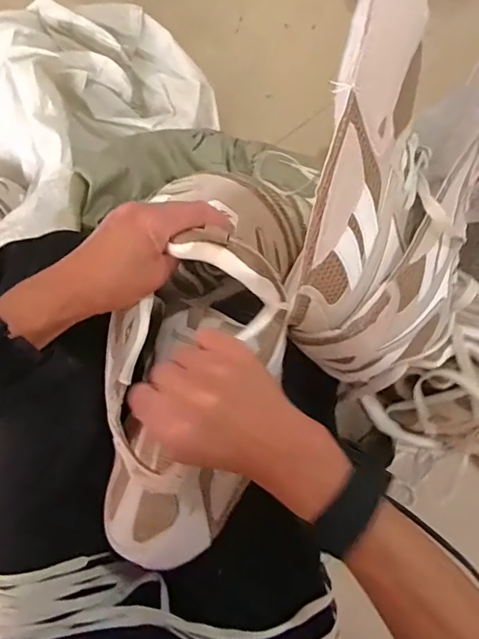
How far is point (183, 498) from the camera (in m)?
0.323
